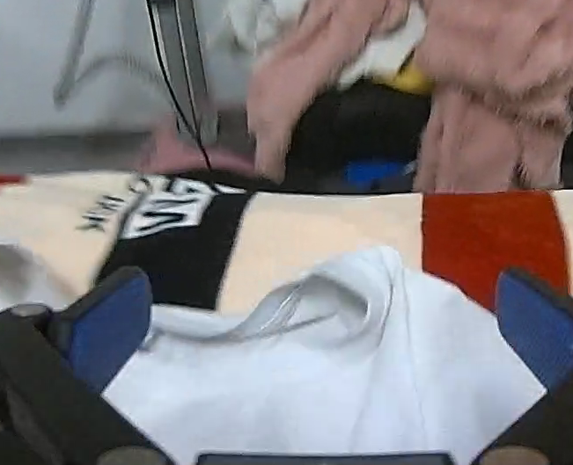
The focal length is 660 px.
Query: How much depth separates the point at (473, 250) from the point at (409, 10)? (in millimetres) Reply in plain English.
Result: Estimated 493 mm.
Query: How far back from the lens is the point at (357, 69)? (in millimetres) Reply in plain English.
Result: 913 mm or so.
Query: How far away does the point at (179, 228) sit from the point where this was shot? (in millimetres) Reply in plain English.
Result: Depth: 426 mm.
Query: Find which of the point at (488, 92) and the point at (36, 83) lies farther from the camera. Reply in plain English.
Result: the point at (36, 83)
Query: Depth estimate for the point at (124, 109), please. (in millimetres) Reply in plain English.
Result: That's 1633 mm.
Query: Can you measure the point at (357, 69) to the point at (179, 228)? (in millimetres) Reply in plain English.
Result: I get 565 mm.
